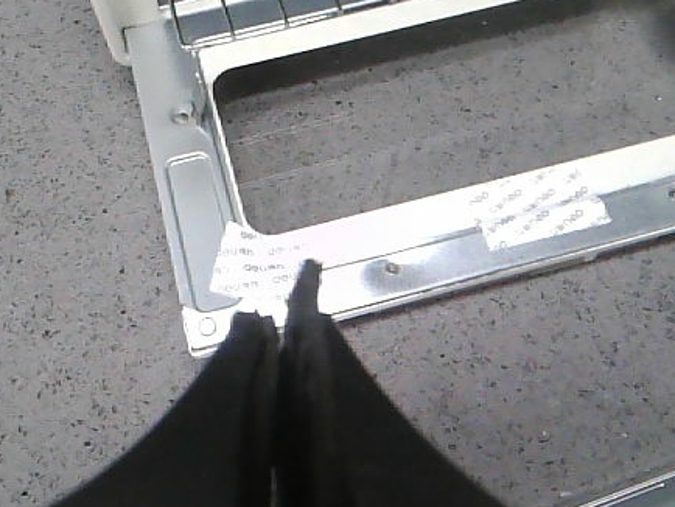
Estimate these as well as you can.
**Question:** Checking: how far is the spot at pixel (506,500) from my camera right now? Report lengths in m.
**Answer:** About 0.297 metres from the camera.

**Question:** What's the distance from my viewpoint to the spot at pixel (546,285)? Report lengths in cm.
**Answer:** About 33.6 centimetres.

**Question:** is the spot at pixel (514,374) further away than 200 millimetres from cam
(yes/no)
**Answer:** yes

